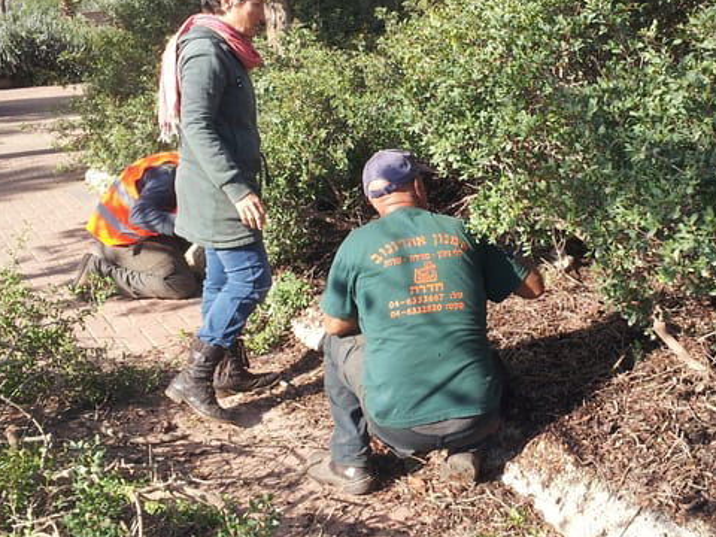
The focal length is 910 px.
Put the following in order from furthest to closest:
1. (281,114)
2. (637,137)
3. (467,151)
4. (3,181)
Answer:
(3,181)
(281,114)
(467,151)
(637,137)

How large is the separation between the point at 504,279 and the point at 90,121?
7.54m

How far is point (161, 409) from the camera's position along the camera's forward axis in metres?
4.48

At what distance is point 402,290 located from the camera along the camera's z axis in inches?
133

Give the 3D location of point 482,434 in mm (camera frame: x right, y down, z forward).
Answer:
(467, 619, 3438)

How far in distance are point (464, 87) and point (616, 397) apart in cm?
158

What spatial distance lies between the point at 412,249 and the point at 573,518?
111cm

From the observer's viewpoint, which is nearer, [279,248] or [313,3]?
[279,248]

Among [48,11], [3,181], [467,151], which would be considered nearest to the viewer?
[467,151]

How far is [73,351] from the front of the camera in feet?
14.5

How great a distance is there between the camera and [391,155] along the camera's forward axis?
358 cm

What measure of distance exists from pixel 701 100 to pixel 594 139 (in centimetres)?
46

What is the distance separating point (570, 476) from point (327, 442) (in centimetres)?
116

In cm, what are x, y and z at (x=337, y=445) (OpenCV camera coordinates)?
(-7, 68, 364)

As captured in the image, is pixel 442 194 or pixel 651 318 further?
pixel 442 194

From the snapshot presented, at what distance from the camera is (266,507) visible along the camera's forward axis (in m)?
2.85

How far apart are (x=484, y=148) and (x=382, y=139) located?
4.83 feet

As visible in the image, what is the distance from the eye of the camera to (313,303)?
5.20 metres

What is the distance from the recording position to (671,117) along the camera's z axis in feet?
9.77

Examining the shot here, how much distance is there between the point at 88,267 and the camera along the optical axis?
6.02 meters

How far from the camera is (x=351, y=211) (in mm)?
5644

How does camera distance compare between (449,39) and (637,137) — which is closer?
(637,137)

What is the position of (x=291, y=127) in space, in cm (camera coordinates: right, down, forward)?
(-39, -83, 536)
